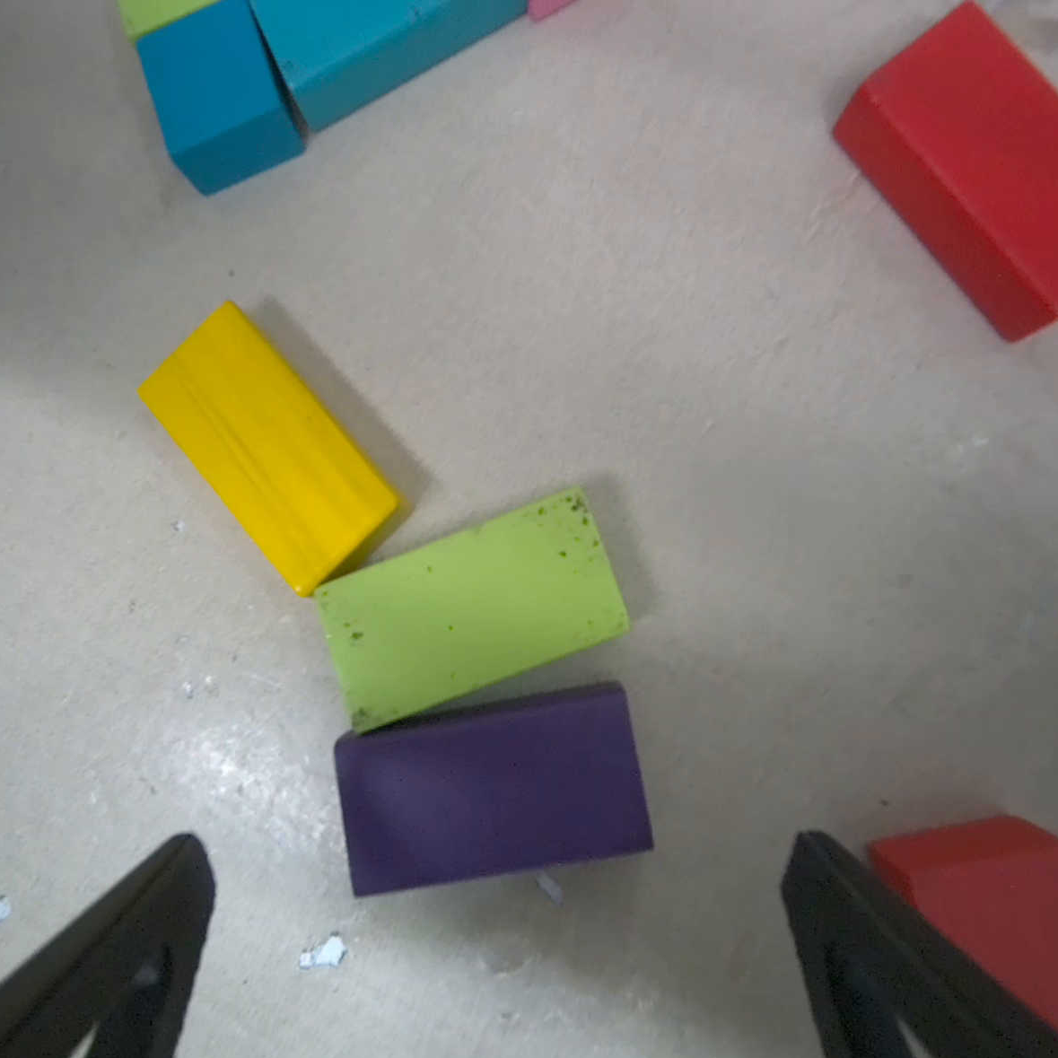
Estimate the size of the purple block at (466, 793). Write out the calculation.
Real size: about 6.1 cm
Edges: (341, 814), (638, 765)
Size in the image = sqrt((638 - 341)^2 + (814 - 765)^2) = 301 px
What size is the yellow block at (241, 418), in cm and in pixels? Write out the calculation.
Real size: about 6.0 cm
Edges: (180, 345), (353, 551)
Size in the image = sqrt((353 - 180)^2 + (551 - 345)^2) = 269 px
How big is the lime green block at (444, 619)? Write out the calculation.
Real size: about 6.0 cm
Edges: (335, 662), (606, 557)
Size in the image = sqrt((606 - 335)^2 + (662 - 557)^2) = 291 px
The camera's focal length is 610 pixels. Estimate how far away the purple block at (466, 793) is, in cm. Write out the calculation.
Depth = focal length * real size / size in the image = 610 * 6.1 / 301 = 12.4 cm
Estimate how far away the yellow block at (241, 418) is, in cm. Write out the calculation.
Depth = focal length * real size / size in the image = 610 * 6.0 / 269 = 13.6 cm
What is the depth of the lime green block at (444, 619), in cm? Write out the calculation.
Depth = focal length * real size / size in the image = 610 * 6.0 / 291 = 12.6 cm
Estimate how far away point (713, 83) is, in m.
0.145
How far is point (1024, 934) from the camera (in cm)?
11.4
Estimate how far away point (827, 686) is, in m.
0.133
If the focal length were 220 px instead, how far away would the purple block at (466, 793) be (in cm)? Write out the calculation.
Depth = focal length * real size / size in the image = 220 * 6.1 / 301 = 4.5 cm
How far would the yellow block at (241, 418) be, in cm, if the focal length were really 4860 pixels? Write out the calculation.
Depth = focal length * real size / size in the image = 4860 * 6.0 / 269 = 108.4 cm
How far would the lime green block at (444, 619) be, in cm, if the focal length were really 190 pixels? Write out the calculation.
Depth = focal length * real size / size in the image = 190 * 6.0 / 291 = 3.9 cm
